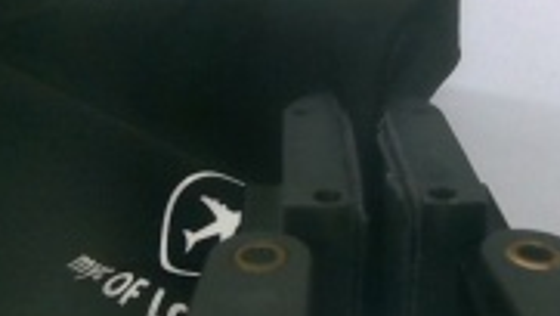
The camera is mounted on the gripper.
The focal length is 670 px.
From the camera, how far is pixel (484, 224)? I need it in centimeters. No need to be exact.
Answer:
8 cm.
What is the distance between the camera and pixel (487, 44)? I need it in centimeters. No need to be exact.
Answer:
24 cm.
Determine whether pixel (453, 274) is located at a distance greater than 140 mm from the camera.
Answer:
No.
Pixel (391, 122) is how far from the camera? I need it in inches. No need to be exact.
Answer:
4 in.
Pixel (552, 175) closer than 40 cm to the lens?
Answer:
Yes.
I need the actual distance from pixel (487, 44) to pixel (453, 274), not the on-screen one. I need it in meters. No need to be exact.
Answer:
0.18 m.
